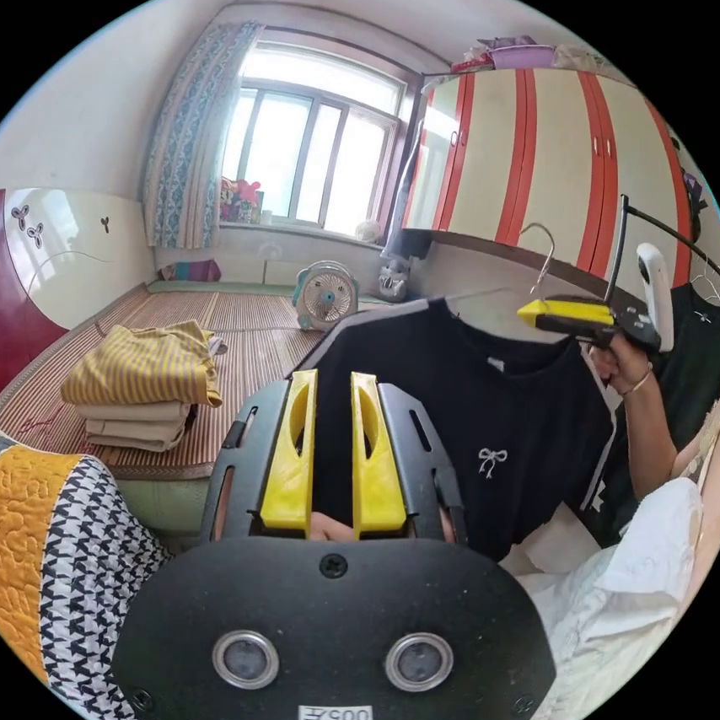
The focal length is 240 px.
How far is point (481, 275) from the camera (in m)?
1.954
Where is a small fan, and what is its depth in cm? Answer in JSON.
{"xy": [327, 292], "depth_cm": 125.5}
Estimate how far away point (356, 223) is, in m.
2.576
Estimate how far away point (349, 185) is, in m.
2.313
